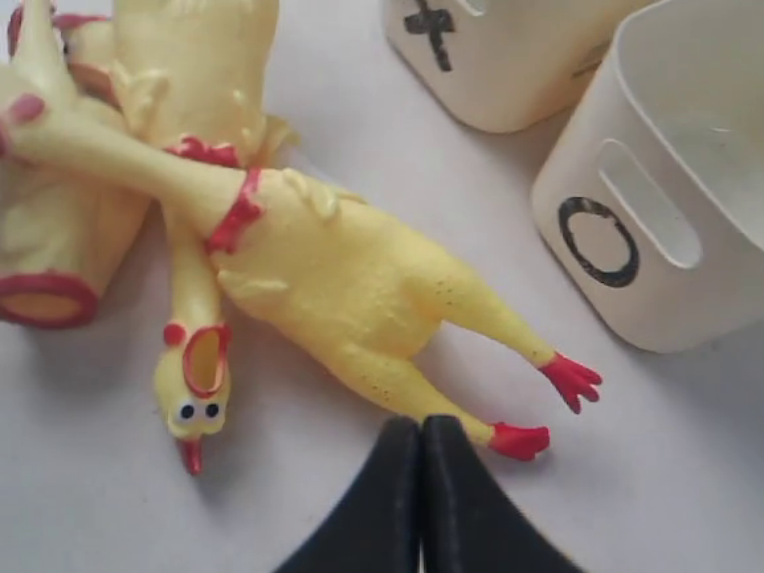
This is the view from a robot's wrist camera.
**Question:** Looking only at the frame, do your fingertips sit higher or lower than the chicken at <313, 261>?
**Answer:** Lower.

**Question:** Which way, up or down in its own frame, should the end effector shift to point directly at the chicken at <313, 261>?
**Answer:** Down.

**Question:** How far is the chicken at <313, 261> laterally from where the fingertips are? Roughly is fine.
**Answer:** Left by 51 millimetres.

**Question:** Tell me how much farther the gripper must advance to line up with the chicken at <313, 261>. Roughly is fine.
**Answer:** 206 millimetres.

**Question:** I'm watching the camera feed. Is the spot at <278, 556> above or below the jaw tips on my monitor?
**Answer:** Below.

